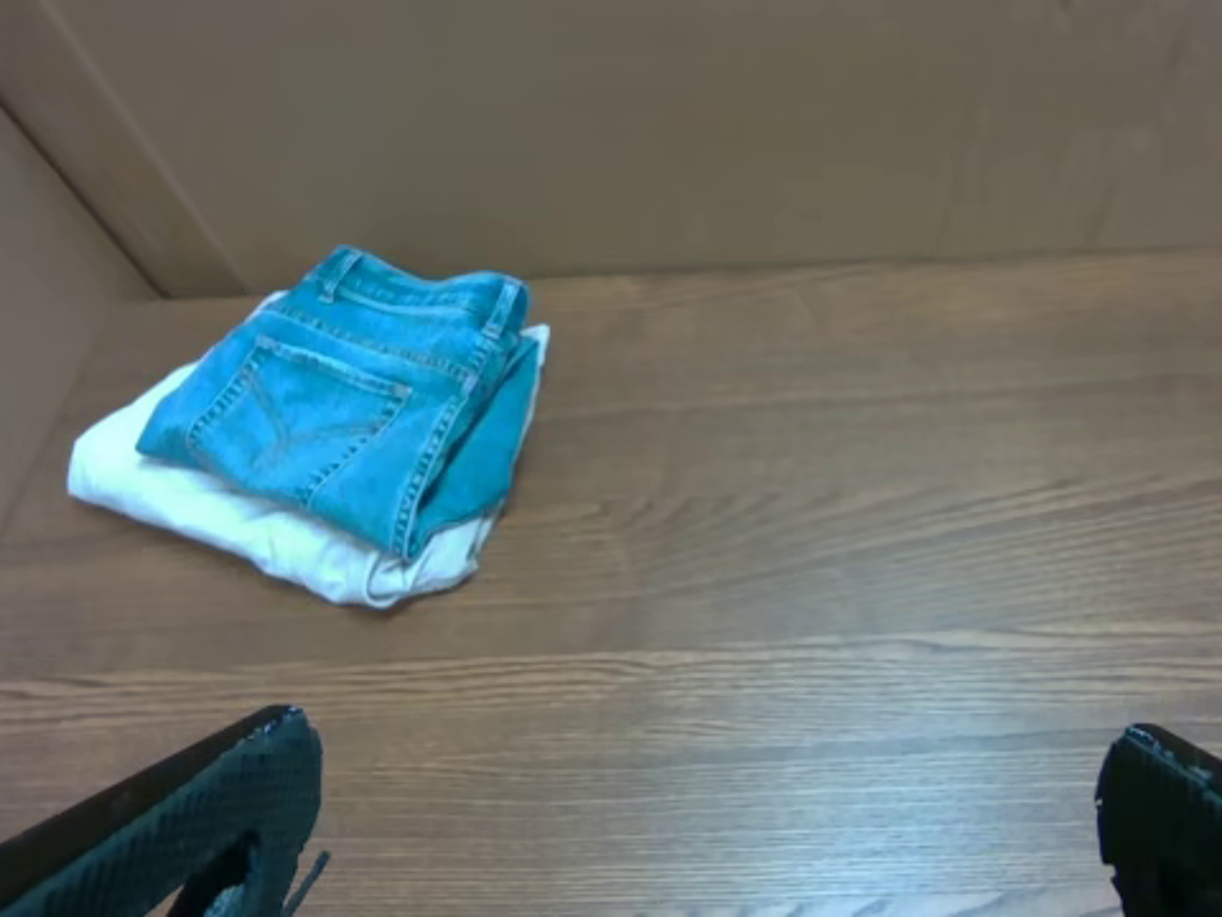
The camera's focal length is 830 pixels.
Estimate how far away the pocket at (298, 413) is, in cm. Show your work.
Real size ≈ 11.5 cm
Endpoints: (241, 486), (339, 362)
Size in pixels = sqrt((339 - 241)^2 + (486 - 362)^2) = 158 px
Depth = focal length * real size / size in pixels = 830 * 11.5 / 158 = 60.4 cm
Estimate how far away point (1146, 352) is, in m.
0.716
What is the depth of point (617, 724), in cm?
54.2
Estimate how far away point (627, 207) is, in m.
0.724
